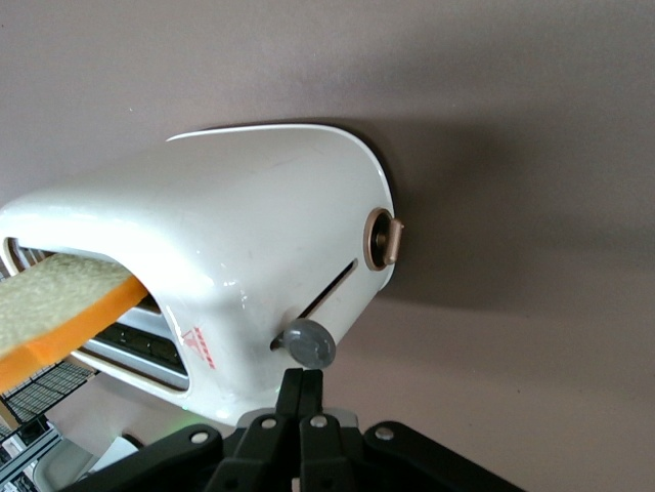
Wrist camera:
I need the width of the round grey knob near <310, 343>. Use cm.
Roughly 2.3 centimeters.
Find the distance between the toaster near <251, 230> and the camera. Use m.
It's about 0.171 meters away.
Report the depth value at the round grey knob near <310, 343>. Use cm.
Approximately 16.3 centimeters.
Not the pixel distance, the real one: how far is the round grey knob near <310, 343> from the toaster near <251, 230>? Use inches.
Close to 2.2 inches.
